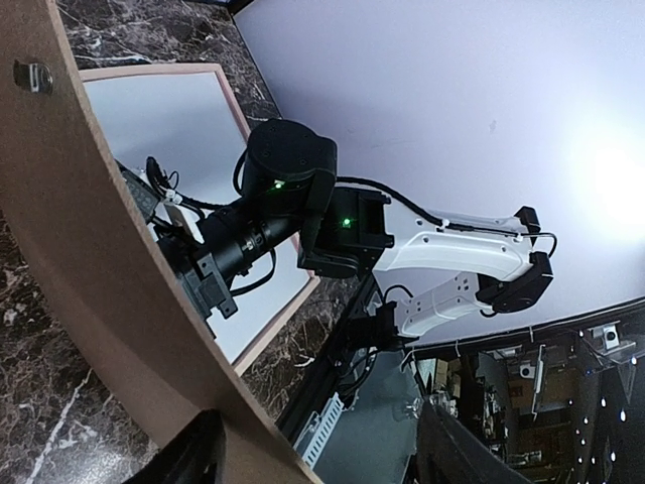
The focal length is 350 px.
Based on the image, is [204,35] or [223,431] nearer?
[223,431]

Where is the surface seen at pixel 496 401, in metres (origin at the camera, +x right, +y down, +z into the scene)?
(2.016, 1.750, 3.183)

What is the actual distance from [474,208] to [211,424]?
2.364ft

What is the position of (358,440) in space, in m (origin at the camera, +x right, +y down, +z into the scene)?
(0.092, 0.406, 0.632)

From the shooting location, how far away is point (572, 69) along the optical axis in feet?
1.566

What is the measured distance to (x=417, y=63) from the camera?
61.2 cm

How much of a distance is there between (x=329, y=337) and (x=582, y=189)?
60.6 cm

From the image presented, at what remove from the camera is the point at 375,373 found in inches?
29.51

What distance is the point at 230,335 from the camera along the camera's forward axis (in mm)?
438

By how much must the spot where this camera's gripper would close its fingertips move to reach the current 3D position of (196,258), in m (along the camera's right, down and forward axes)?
(-0.087, -0.043, 0.147)

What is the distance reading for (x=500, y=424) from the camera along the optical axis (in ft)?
9.688

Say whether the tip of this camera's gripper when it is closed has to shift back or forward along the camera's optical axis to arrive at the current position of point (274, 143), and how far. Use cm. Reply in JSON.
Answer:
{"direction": "forward", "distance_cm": 15.4}

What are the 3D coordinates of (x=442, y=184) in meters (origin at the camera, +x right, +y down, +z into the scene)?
(0.276, -0.126, 0.698)

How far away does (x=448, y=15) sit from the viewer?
21.39 inches

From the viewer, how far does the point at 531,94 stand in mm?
539

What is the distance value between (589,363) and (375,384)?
0.478 meters

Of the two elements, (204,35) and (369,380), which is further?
(369,380)

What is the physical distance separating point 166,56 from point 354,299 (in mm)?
605

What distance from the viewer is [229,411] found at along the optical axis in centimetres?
9.2

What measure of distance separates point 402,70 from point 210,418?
709 mm

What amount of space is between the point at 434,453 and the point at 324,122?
74.4 centimetres

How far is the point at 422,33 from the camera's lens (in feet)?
1.909

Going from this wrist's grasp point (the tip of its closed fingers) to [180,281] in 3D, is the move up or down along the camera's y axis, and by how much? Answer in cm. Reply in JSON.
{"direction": "up", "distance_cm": 2.8}

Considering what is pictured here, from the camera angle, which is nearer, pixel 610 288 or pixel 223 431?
pixel 223 431

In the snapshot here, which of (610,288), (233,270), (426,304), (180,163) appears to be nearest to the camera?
(233,270)

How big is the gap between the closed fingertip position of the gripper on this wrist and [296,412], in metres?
0.469

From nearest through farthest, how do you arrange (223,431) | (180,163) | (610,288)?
(223,431) < (180,163) < (610,288)
